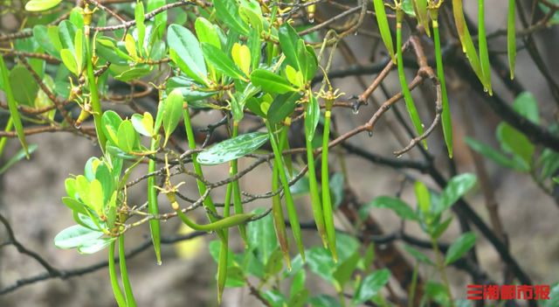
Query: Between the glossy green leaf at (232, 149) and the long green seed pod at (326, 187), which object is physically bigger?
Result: The long green seed pod
